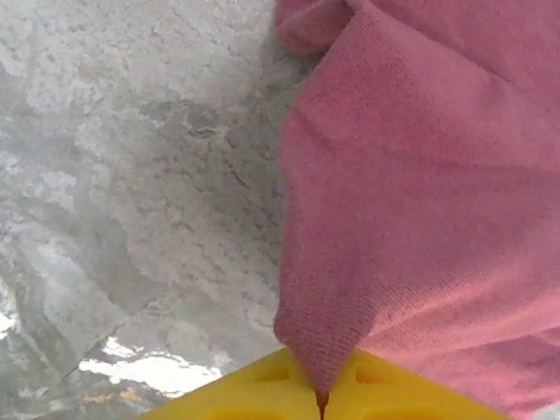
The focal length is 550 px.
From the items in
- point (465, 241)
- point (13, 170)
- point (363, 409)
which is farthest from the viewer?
point (13, 170)

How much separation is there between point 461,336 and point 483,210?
0.107 ft

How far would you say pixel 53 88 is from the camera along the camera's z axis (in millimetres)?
154

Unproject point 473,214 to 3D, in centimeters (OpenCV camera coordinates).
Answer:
(4.9, 0.1, 13.8)

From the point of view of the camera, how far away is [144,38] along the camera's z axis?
6.17 inches

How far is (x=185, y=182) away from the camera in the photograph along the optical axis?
16.4 cm

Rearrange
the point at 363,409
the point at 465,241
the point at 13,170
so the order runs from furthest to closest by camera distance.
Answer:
the point at 13,170 → the point at 465,241 → the point at 363,409

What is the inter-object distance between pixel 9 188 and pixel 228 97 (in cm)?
6.6

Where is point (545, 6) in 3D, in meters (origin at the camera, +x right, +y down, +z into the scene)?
(0.080, -0.061, 0.156)

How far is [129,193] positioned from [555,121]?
0.417ft

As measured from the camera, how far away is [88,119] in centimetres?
15.6

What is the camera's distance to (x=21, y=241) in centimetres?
15.7

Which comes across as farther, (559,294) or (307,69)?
(307,69)

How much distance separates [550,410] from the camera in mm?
202

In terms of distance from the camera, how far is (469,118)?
0.139 metres

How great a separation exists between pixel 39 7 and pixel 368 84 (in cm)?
9.2

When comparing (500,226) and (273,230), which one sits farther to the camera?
(273,230)

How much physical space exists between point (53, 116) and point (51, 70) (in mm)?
13

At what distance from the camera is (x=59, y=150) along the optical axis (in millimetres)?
156

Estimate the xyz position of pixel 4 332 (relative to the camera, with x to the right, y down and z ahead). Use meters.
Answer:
(-0.076, 0.034, 0.159)

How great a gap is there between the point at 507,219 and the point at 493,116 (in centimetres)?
2.8

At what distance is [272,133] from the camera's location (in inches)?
6.60

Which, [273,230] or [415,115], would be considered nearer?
[415,115]
